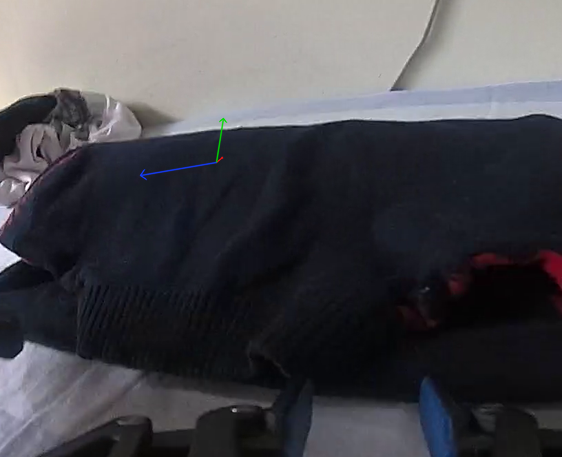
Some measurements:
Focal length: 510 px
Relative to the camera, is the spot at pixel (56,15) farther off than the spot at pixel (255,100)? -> Yes
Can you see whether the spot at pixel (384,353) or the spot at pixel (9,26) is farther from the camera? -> The spot at pixel (9,26)
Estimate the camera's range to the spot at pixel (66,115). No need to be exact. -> Around 69 centimeters
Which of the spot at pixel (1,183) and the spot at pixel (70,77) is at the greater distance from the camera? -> The spot at pixel (70,77)
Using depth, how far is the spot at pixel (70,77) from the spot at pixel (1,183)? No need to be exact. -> Around 29 centimeters
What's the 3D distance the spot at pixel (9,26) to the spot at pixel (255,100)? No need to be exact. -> Around 58 centimeters
